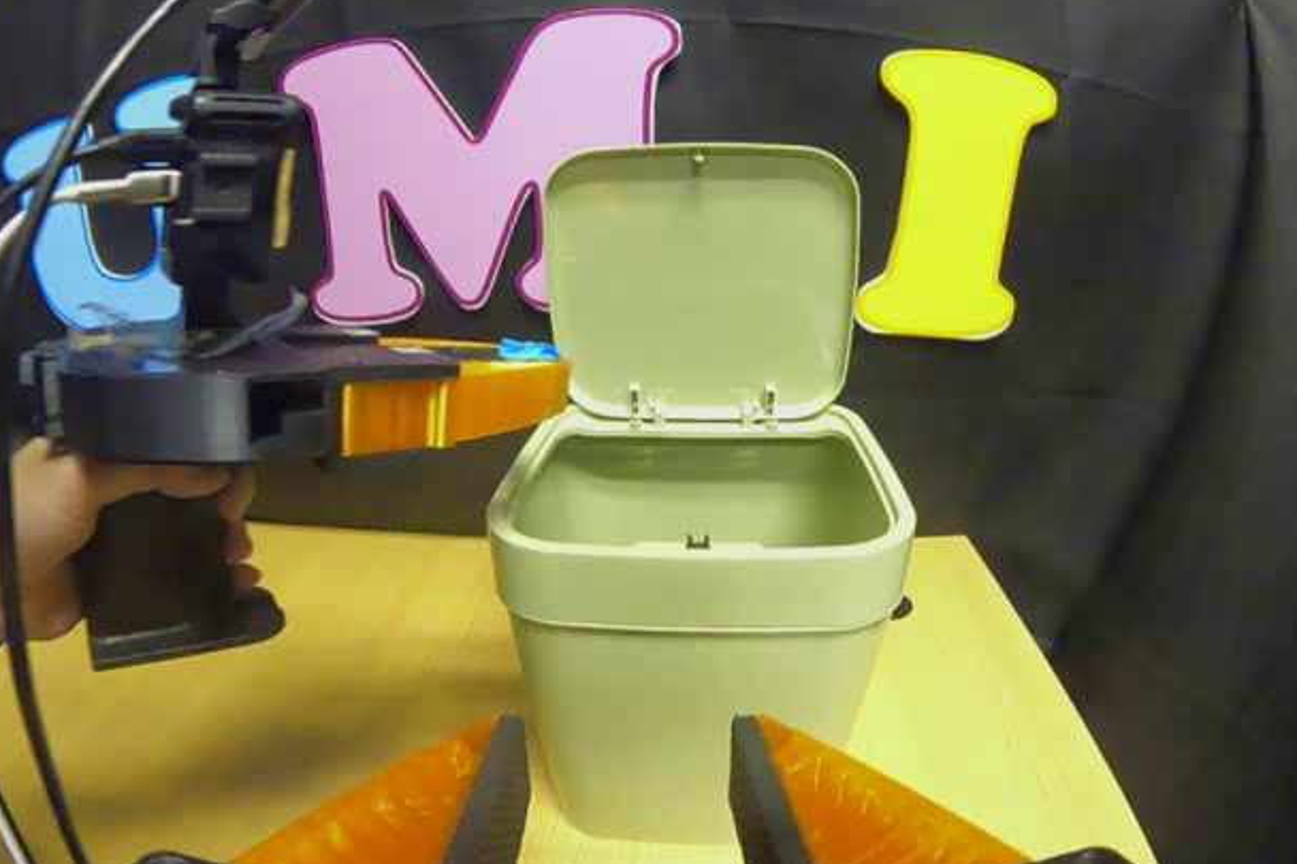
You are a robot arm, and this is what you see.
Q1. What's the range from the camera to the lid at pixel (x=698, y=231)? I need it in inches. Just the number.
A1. 15.3

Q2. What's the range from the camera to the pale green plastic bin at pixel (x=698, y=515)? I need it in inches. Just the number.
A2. 19.9

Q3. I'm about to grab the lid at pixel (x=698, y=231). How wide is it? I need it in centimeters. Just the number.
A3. 18.8

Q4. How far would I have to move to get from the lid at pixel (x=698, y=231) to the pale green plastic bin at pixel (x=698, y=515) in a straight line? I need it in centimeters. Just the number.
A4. 23.5

